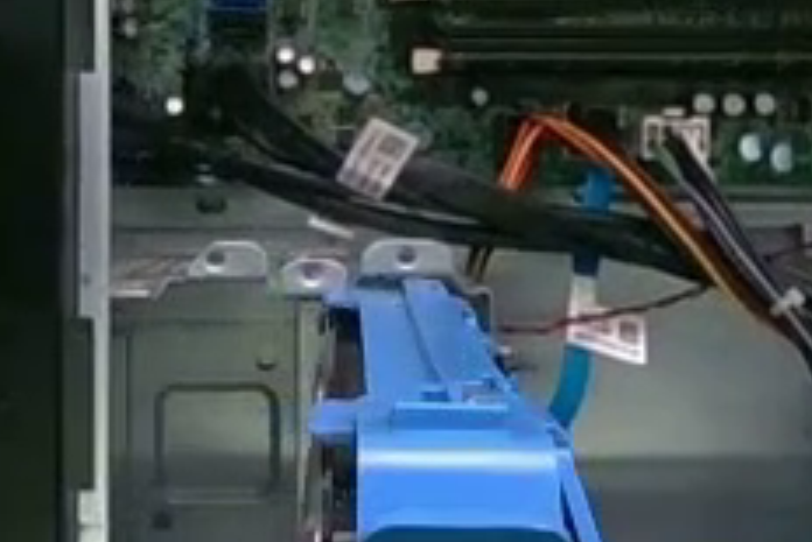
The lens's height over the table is 42.7 cm.
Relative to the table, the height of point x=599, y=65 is 2.9 cm.
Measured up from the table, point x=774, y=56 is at 3.0 cm.
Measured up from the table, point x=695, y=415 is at 0.0 cm.
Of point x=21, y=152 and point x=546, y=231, point x=546, y=231 is lower.
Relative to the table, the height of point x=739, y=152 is 1.9 cm.
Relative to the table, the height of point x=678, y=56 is 3.0 cm.
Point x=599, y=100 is 2.5 cm above the table.
